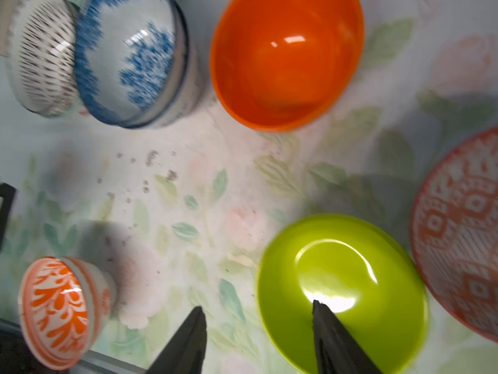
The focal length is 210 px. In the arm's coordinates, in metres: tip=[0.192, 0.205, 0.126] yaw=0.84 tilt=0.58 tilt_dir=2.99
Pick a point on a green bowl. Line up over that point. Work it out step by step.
Green bowl: at (333, 260)
Where the gripper would land: (293, 255)
Offset right in the image ≈ 0.035 m
Offset up in the image ≈ -0.003 m
Image right, in the arm's axes = (cos(yaw), sin(yaw)) = (cos(0.84), sin(0.84)) = (0.667, 0.745)
Image up, in the arm's axes = (-sin(yaw), cos(yaw)) = (-0.745, 0.667)
Move = offset right × image right + offset up × image up = 0.035 × (0.667, 0.745) + (-0.003) × (-0.745, 0.667) = (0.026, 0.024) m
Target = tip + move = (0.192, 0.205) + (0.026, 0.024) = (0.218, 0.229) m
Distance to move = √(0.026² + 0.024²) = 0.035 m
Lined up to begin with (within 0.02 m)? 0.035 ≥ 0.02, so no
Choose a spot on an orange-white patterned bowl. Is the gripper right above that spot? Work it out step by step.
Orange-white patterned bowl: at (68, 294)
Where the gripper would land: (293, 255)
Offset right in the image ≈ -0.294 m
Offset up in the image ≈ -0.073 m
Image right, in the arm's axes = (cos(yaw), sin(yaw)) = (cos(0.84), sin(0.84)) = (0.667, 0.745)
Image up, in the arm's axes = (-sin(yaw), cos(yaw)) = (-0.745, 0.667)
Move = offset right × image right + offset up × image up = -0.294 × (0.667, 0.745) + (-0.073) × (-0.745, 0.667) = (-0.142, -0.268) m
Target = tip + move = (0.192, 0.205) + (-0.142, -0.268) = (0.050, -0.063) m
Distance to move = √((-0.142)² + (-0.268)²) = 0.303 m
Lined up (within 0.02 m)? 0.303 ≥ 0.02, so no
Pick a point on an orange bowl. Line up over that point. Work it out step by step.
Orange bowl: at (285, 53)
Where the gripper would land: (293, 255)
Offset right in the image ≈ -0.007 m
Offset up in the image ≈ 0.172 m
Image right, in the arm's axes = (cos(yaw), sin(yaw)) = (cos(0.84), sin(0.84)) = (0.667, 0.745)
Image up, in the arm's axes = (-sin(yaw), cos(yaw)) = (-0.745, 0.667)
Move = offset right × image right + offset up × image up = -0.007 × (0.667, 0.745) + 0.172 × (-0.745, 0.667) = (-0.133, 0.110) m
Target = tip + move = (0.192, 0.205) + (-0.133, 0.110) = (0.059, 0.315) m
Distance to move = √((-0.133)² + 0.110²) = 0.173 m
Lined up to begin with (within 0.02 m)? 0.173 ≥ 0.02, so no
